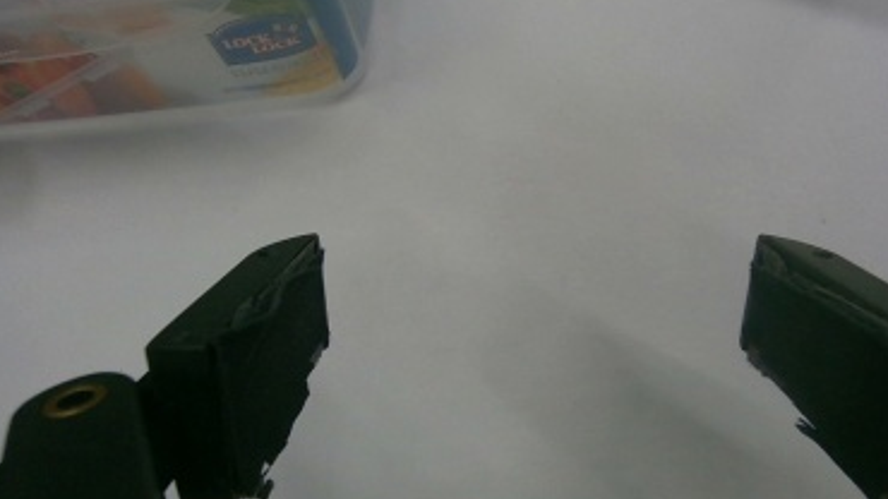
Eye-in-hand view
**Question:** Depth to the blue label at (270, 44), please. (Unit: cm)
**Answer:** Somewhere near 16.5 cm.

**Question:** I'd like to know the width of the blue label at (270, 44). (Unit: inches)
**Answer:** About 0.6 in.

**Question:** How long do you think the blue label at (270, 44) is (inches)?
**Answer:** around 1.2 in

